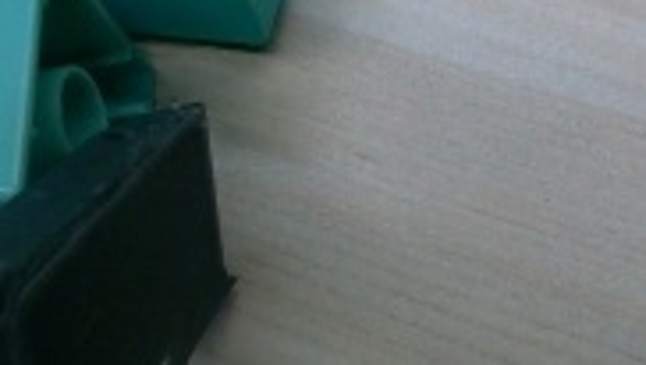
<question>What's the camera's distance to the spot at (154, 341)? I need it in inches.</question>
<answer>About 3.1 inches</answer>
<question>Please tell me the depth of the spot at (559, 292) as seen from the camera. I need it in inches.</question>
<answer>About 3.8 inches</answer>
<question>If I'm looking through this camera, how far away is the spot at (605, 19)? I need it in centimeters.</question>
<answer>About 10.8 centimeters</answer>
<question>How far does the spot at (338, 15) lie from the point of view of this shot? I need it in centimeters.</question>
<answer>About 11.8 centimeters</answer>
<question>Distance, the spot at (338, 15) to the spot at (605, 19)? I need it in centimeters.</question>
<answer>About 4.0 centimeters</answer>
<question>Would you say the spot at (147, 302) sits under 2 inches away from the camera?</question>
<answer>Nope</answer>
